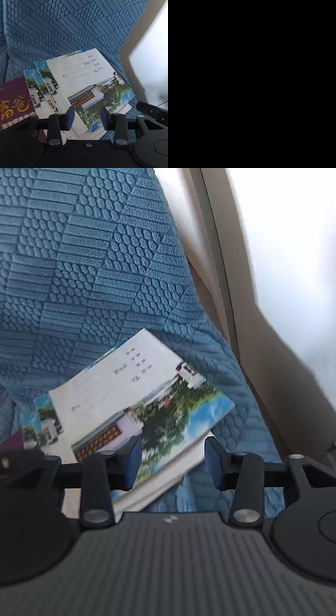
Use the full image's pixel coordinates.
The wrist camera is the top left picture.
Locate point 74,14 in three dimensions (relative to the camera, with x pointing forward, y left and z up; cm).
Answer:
(23.6, 2.3, 16.6)

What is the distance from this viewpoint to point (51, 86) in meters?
0.241

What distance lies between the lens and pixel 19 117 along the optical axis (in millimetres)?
192

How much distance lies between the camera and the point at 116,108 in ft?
0.866

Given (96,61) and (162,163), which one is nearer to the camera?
(162,163)

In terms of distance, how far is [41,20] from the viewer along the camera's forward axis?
220 mm

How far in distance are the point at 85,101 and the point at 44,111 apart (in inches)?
3.52

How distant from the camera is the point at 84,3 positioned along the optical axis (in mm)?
220

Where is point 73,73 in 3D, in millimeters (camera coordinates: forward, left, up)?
(276, 25, 26)

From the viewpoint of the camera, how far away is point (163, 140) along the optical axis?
51 mm

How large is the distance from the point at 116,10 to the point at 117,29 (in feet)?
0.214

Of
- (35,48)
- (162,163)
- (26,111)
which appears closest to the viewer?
(162,163)

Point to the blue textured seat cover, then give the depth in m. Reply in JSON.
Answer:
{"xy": [52, 24], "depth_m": 0.240}

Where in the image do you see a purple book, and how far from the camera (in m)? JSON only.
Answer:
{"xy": [11, 104], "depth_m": 0.198}

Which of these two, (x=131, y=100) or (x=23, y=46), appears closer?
(x=23, y=46)

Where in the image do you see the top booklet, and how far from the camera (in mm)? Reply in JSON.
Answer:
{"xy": [93, 84], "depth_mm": 278}

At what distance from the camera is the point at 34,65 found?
269 millimetres

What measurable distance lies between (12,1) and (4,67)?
0.532 feet

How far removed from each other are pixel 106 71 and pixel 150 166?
284mm

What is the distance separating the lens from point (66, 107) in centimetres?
22.8
